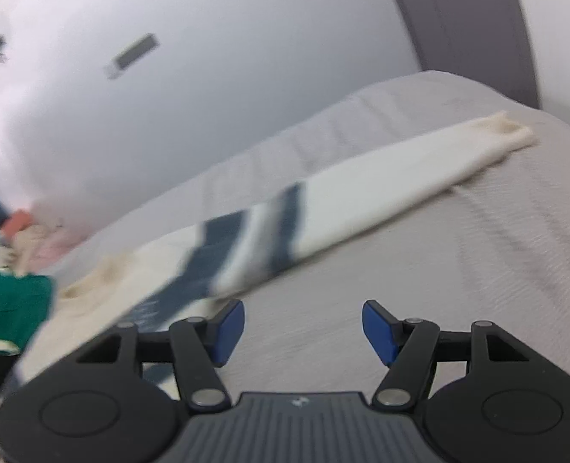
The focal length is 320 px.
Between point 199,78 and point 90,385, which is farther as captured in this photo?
point 199,78

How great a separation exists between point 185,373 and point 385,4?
1.743 m

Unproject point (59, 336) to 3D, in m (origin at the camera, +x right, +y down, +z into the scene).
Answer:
(-0.437, 0.198, 0.469)

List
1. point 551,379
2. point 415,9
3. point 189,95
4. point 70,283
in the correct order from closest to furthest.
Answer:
point 551,379 < point 70,283 < point 415,9 < point 189,95

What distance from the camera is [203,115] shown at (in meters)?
1.553

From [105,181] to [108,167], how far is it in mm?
98

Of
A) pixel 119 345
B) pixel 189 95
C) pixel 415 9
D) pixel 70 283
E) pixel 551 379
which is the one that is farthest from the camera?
pixel 189 95

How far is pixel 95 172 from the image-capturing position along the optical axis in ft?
5.454

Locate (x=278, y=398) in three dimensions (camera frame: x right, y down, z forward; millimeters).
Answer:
(-2, 34, 58)

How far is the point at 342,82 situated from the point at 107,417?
1.669 m

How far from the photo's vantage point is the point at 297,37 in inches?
53.19

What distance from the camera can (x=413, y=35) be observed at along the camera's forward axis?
127.2 cm

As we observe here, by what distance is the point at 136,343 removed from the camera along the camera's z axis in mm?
79

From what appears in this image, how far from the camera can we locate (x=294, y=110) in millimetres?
1555

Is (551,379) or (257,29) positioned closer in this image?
(551,379)

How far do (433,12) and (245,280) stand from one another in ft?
4.456

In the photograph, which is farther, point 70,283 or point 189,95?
point 189,95

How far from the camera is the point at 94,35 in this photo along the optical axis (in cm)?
125.3

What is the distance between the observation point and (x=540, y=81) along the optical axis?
0.661 metres

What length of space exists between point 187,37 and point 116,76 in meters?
0.445

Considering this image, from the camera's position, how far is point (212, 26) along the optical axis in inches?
51.57

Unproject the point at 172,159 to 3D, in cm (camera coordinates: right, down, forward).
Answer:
(-63.4, -40.0, 166.6)

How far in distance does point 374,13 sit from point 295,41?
0.435 metres
